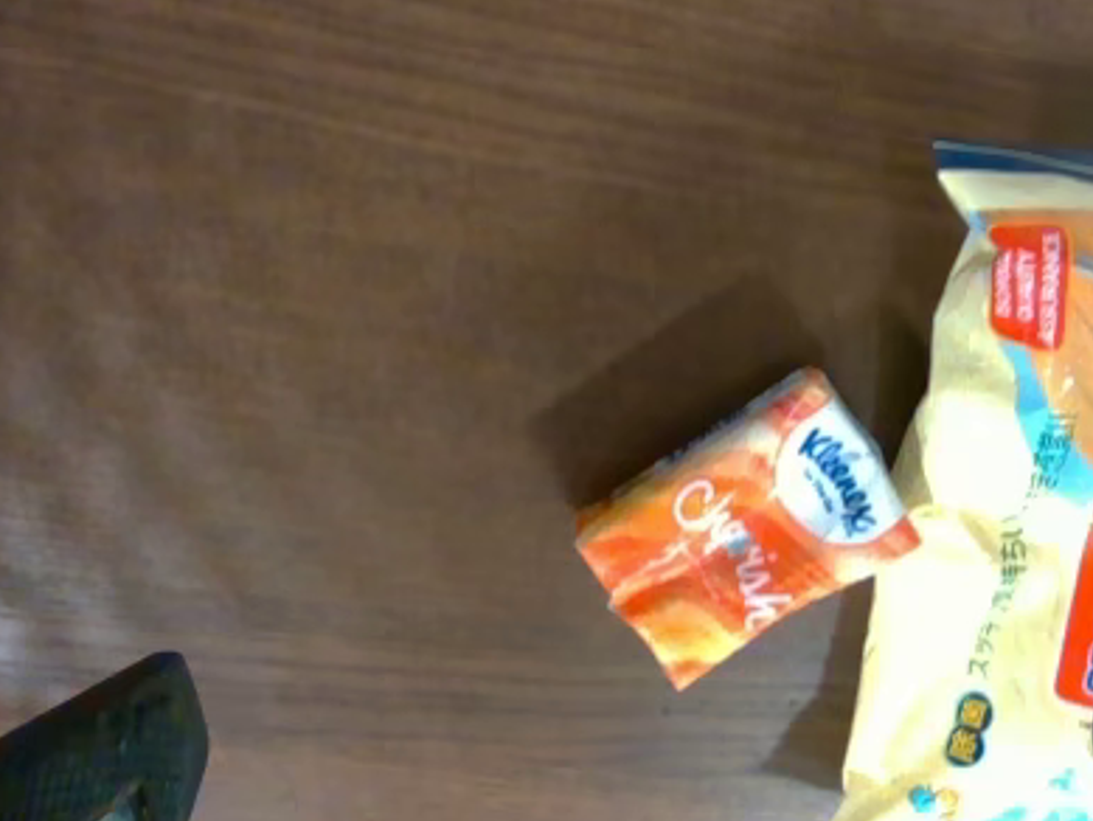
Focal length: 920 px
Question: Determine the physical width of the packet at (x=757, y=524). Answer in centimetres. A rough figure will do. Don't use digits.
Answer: Five centimetres

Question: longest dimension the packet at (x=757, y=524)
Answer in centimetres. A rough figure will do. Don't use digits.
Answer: Eight centimetres

